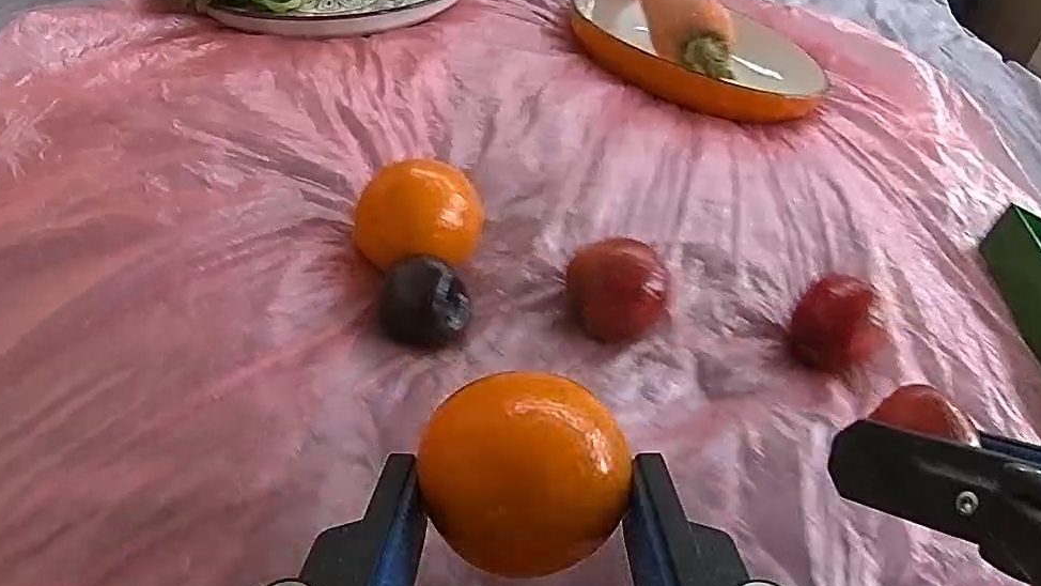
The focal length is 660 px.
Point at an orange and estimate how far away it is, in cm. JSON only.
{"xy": [524, 467], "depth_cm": 9.9}
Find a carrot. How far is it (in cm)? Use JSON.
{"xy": [689, 28], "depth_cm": 32.9}
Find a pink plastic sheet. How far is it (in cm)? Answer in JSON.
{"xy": [84, 366], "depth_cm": 14.3}
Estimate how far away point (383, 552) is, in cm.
8.6
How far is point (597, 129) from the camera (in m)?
0.28
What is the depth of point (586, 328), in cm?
20.1
